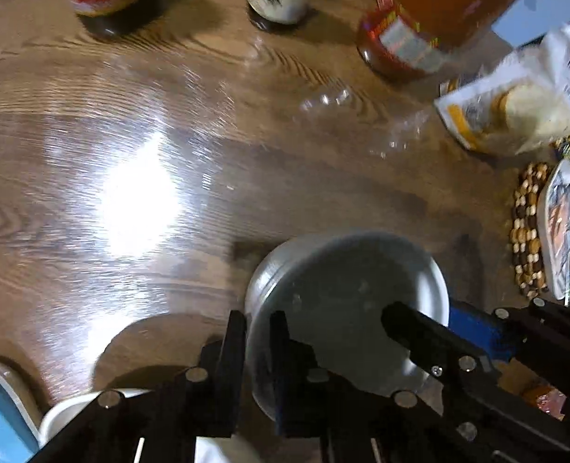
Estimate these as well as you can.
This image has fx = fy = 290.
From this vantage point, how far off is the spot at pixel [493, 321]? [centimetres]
approximately 9.5 cm

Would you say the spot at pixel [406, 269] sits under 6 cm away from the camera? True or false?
false

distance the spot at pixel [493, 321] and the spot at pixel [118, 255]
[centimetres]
approximately 20.3 cm

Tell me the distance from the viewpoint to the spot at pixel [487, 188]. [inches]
approximately 9.2 in

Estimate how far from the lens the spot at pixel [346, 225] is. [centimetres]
approximately 19.1 cm

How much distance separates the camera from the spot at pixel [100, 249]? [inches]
approximately 5.9 in

